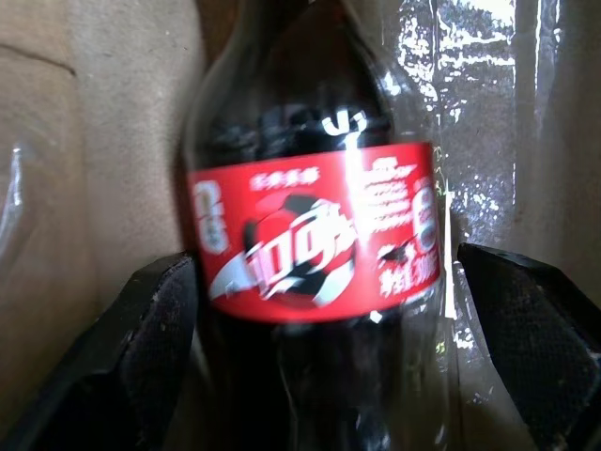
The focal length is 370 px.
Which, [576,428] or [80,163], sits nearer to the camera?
[576,428]

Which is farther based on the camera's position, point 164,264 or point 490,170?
point 490,170

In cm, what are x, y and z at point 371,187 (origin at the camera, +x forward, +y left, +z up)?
(7.2, -1.5, 0.7)

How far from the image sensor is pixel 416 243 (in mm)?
80

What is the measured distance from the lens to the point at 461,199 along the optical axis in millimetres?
119

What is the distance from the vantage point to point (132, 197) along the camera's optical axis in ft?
0.320

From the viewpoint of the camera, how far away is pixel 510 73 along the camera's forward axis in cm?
11.9

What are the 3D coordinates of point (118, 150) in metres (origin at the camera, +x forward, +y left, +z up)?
(0.096, 0.047, 0.019)

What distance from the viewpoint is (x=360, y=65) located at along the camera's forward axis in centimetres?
7.7

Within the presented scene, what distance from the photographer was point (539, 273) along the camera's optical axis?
0.248ft

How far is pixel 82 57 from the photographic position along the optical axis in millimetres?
89

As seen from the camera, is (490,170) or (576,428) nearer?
(576,428)

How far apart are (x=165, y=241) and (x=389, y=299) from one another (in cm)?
6.2

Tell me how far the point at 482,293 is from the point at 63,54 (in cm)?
11.6

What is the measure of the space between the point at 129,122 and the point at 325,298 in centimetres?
7.0

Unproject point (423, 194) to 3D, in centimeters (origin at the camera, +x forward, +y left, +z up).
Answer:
(8.0, -2.7, 0.7)

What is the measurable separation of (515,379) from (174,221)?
0.092 metres

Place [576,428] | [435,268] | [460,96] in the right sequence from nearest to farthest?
[576,428]
[435,268]
[460,96]

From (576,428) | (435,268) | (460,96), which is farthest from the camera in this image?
(460,96)

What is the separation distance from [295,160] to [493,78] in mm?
88

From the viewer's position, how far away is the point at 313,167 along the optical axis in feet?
0.229

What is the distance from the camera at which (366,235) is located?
7.3 centimetres

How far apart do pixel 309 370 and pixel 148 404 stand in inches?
1.23
